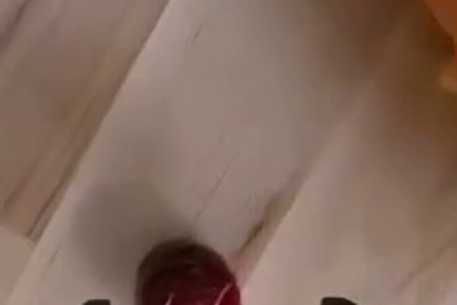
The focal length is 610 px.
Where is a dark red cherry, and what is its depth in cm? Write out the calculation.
Pixel: (190, 294)
Opposite edges: (135, 294), (240, 294)
Apparent size = 240 − 135 = 105 px
Physical size ≈ 2.2 cm
Distance = focal length × physical size ÷ apparent size = 610 × 2.2 ÷ 105 = 12.8 cm
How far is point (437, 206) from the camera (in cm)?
13.9
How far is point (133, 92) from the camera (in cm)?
12.8
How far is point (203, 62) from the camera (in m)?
0.13
